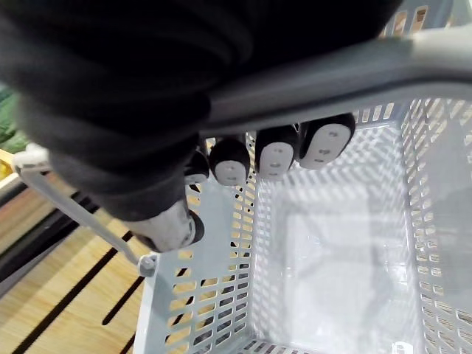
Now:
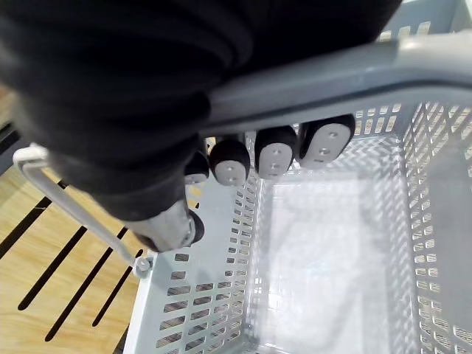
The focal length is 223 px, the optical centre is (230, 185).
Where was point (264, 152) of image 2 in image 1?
on the gripper
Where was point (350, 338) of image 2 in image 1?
out of view
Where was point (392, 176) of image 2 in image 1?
out of view
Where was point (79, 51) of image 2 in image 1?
on the gripper
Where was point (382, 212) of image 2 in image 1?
out of view
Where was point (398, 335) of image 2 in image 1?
out of view
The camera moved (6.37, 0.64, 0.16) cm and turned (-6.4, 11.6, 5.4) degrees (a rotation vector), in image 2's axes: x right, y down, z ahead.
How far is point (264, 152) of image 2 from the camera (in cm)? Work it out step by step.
Match in image 1: it moves with the camera, so can't triangulate
Depth ≈ 8.8 cm
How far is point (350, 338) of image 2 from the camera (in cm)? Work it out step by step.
Match in image 1: out of view, so can't triangulate
Depth ≈ 26.6 cm
